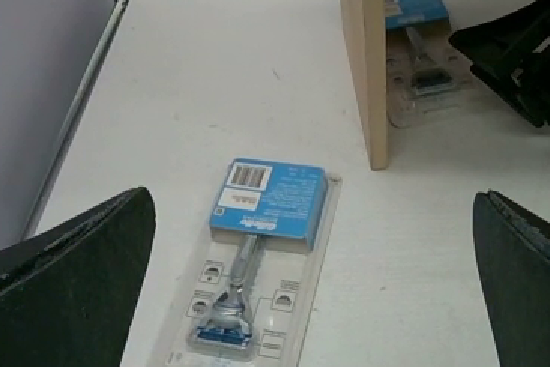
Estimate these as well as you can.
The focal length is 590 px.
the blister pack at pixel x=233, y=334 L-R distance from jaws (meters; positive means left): 0.067
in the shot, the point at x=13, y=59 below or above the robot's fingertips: above
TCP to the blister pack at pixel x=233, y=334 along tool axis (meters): 0.069
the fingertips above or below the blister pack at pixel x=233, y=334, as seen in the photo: above
